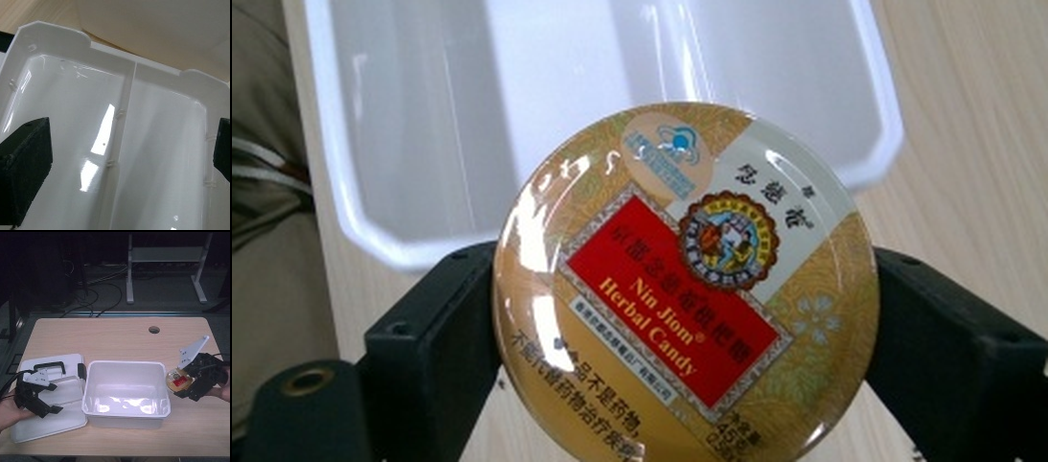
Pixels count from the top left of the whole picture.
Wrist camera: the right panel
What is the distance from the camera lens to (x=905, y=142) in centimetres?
31.1

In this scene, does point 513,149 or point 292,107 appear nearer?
point 513,149

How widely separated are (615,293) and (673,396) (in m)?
0.020

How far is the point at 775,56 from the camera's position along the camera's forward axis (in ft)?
1.004

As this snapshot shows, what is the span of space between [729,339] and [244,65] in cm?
39.8

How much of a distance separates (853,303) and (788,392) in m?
0.018

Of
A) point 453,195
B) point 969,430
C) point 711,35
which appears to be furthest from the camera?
point 711,35

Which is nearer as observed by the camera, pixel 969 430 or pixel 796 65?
pixel 969 430

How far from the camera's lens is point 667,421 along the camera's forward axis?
0.258 ft

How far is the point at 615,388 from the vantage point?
7.9 centimetres

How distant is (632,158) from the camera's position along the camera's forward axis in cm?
8.1

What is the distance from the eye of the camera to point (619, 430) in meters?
0.078

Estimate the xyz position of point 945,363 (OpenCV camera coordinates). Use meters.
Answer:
(0.046, 0.020, 0.073)

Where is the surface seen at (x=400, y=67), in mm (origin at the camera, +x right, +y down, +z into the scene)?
(-139, -94, 273)

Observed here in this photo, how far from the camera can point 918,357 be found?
0.258 ft

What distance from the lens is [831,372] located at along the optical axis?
0.080m

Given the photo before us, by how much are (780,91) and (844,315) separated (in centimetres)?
24.9

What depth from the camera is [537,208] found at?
0.081 m

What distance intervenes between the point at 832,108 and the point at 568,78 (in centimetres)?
16.6

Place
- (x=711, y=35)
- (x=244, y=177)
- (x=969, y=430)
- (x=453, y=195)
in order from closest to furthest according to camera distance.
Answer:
1. (x=969, y=430)
2. (x=453, y=195)
3. (x=711, y=35)
4. (x=244, y=177)

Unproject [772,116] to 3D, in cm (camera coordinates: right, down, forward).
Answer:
(8.2, -7.1, 29.8)

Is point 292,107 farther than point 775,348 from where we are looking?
Yes
